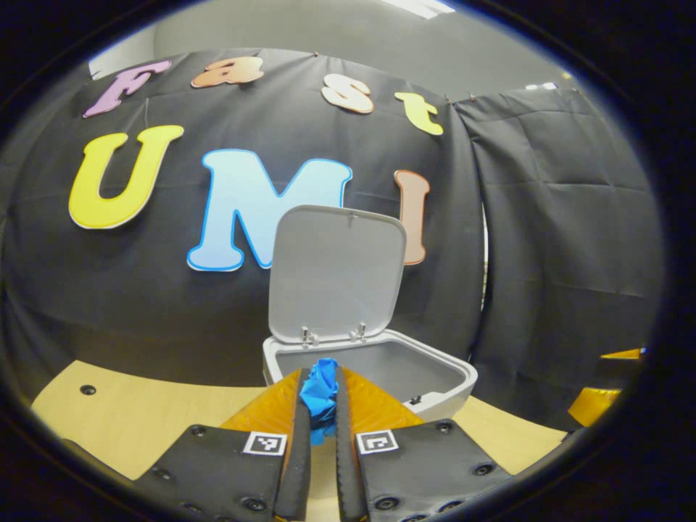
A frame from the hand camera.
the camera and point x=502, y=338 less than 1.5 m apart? yes
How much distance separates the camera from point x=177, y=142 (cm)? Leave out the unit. 40.5
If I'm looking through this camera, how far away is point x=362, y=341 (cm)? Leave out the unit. 34.8
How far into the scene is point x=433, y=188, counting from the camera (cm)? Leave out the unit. 83.6
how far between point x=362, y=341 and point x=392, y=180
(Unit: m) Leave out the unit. 0.605
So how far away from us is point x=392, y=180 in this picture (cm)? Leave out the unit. 73.2
